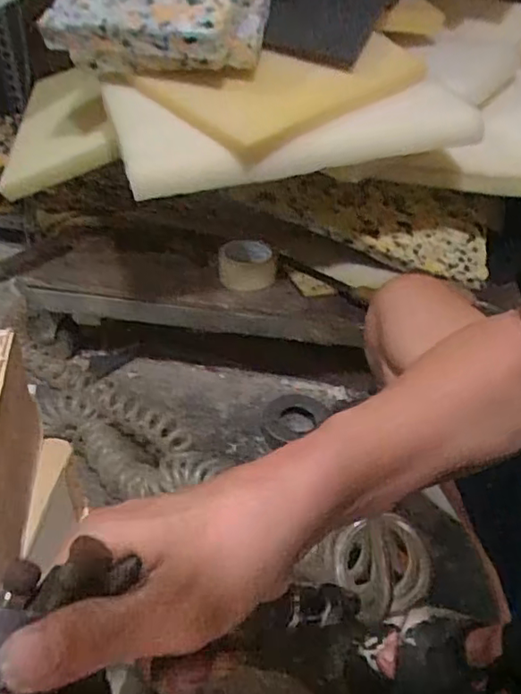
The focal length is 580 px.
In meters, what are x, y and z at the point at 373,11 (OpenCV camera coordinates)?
(0.247, -0.737, 1.270)

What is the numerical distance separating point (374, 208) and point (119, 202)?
457 mm

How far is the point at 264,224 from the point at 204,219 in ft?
0.587

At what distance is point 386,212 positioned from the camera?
96.7 cm

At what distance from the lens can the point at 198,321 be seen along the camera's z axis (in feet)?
3.064

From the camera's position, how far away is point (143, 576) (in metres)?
0.218

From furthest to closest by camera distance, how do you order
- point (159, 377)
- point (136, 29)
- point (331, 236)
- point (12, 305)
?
point (12, 305)
point (159, 377)
point (331, 236)
point (136, 29)

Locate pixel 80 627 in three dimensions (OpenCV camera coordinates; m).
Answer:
(-0.059, 0.093, 0.194)

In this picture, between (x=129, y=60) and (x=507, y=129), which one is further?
(x=507, y=129)

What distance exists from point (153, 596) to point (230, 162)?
58.5 centimetres

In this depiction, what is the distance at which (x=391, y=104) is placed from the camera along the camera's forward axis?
0.800 metres

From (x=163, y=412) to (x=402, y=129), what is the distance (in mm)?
572

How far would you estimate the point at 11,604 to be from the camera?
0.638 ft

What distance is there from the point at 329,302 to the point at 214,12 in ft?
1.429

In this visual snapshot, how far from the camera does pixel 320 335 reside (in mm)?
923

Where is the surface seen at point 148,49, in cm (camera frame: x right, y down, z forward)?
(-13.5, -35.9, 70.1)

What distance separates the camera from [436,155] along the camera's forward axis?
2.685 feet

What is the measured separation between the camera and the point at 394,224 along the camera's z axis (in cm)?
97.6

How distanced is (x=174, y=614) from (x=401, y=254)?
85.4 centimetres

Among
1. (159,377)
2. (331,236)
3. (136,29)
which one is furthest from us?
(159,377)

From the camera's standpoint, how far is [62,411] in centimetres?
93.0

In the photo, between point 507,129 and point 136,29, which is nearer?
point 136,29
